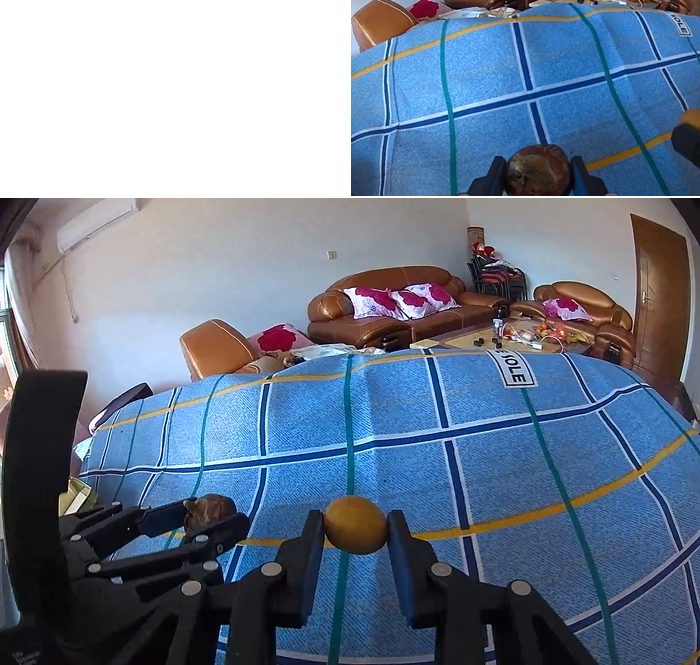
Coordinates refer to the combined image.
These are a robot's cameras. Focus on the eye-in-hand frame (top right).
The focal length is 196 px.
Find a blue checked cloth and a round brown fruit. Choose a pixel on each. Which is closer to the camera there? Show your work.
Blue checked cloth: pixel (485, 73), depth ≈ 17.2 cm
Round brown fruit: pixel (539, 176), depth ≈ 9.9 cm
Comparison: 9.9 < 17.2
Answer: round brown fruit
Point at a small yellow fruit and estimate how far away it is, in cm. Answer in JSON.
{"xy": [695, 119], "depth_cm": 9.1}
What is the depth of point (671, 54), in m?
0.193
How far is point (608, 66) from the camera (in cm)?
18.5
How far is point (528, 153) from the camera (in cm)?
10.7
